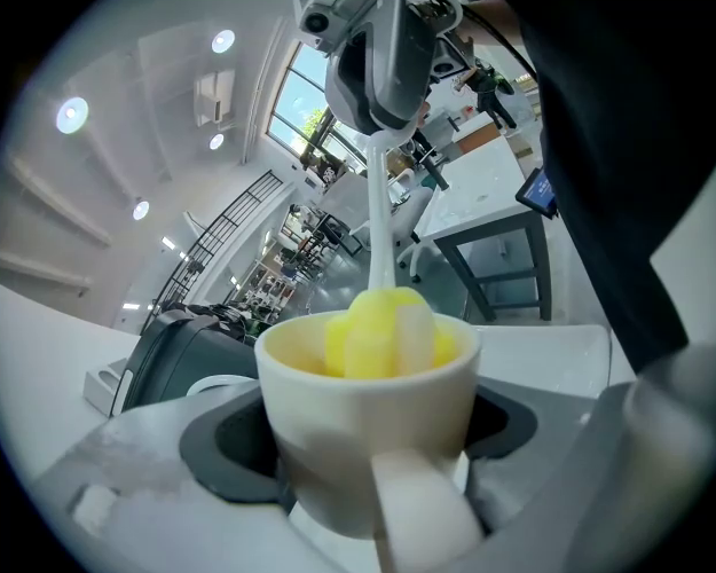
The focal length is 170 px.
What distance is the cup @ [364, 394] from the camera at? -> approx. 0.04 meters
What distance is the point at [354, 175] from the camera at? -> approx. 1.25 meters
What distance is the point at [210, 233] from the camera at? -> approx. 4.12 meters
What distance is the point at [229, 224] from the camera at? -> approx. 4.42 meters
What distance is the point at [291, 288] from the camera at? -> approx. 4.93 meters
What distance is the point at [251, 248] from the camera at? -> approx. 4.96 meters
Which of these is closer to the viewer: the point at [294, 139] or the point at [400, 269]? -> the point at [400, 269]
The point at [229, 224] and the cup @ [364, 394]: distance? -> approx. 6.15 meters
